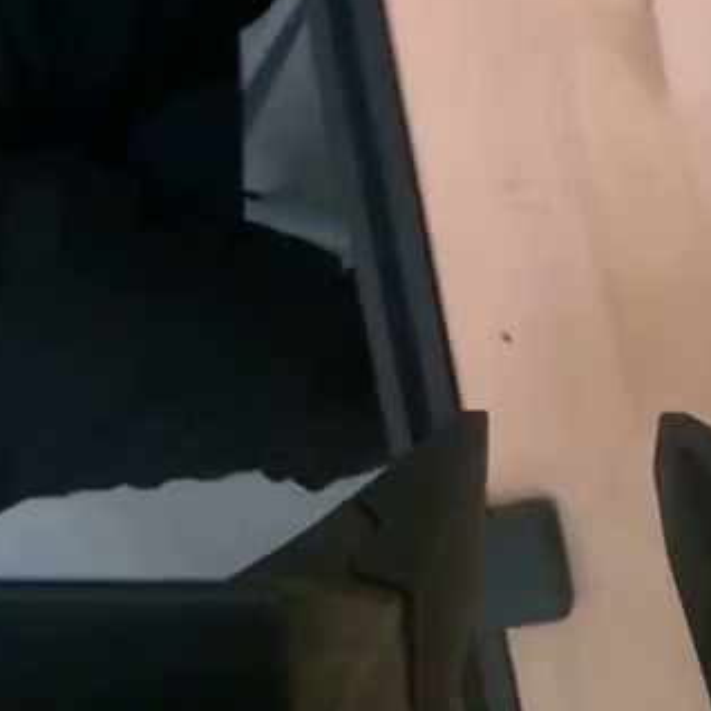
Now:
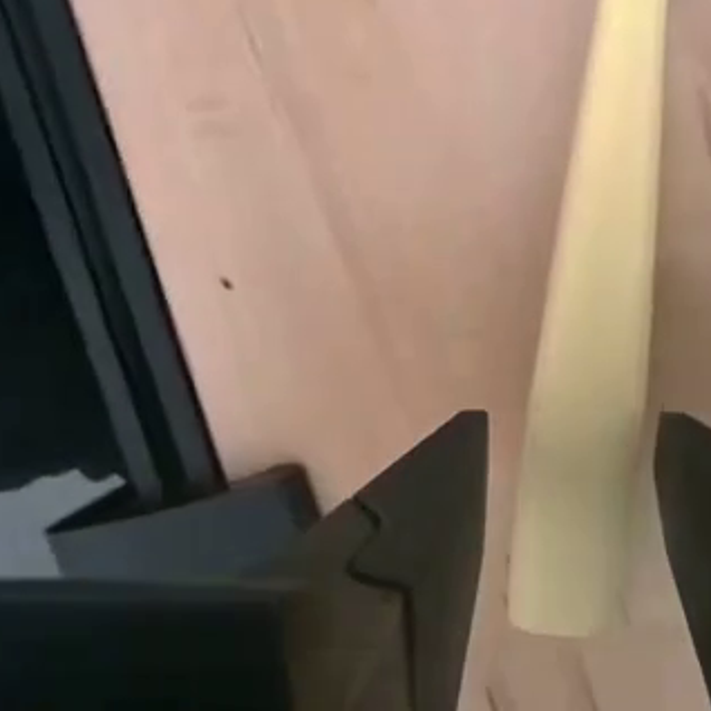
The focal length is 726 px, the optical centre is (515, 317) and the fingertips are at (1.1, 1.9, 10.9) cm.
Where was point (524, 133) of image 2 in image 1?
out of view
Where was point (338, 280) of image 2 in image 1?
[604, 336]
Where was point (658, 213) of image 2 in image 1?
out of view
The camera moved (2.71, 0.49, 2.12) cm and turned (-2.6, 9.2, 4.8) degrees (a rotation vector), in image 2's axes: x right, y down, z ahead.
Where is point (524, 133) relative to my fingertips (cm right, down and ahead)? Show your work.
Same point in image 1: out of view, so can't triangulate
Estimated depth ≈ 12.0 cm
Right of the camera = (x - centre x) × depth / focal length = (524 - 515) × 12.0 / 726 = 0.1 cm
Down from the camera = (y - centre y) × depth / focal length = (133 - 317) × 12.0 / 726 = -3.0 cm
Offset = (right, down, depth) - fingertips = (0.1, -3.0, 12.0) - (1.1, 1.9, 10.9) = (-1.0, -4.9, 1.1) cm
Between the fingers? no
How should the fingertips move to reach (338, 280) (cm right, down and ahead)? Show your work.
Same point in image 1: (604, 336)
Lens distortion: small
Without the rotation = (604, 336) rotated by (2.6, -9.2, -4.8) degrees = (487, 300)
Parallax in x = 487 - 338 = 149 px
Pixels from centre = 487 - 515 = -28 px
Depth = (focal length × move right - pixels from centre × move ahead) / parallax = (726 × 2.71 - (-28) × 2.12) / 149 = (1967.46 - (-59.36)) / 149 = 2026.82 / 149 = 13.6 cm
Right of the camera = (x - centre x) × depth / focal length = (338 - 515) × 13.6 / 726 = -3.3 cm
Down from the camera = (y - centre y) × depth / focal length = (280 - 317) × 13.6 / 726 = -0.7 cm
Offset = (right, down, depth) - fingertips = (-3.3, -0.7, 13.6) - (1.1, 1.9, 10.9) = (-4.4, -2.6, 2.7) cm
Between the fingers? no
